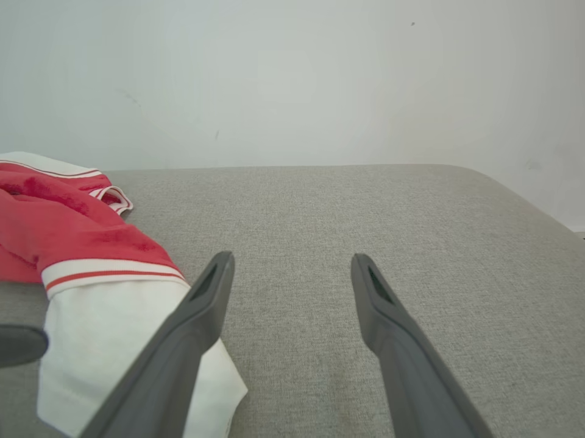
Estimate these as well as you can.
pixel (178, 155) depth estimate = 64.0cm
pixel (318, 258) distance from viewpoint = 25.1cm
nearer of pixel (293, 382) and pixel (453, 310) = pixel (293, 382)
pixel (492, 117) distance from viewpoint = 64.8cm
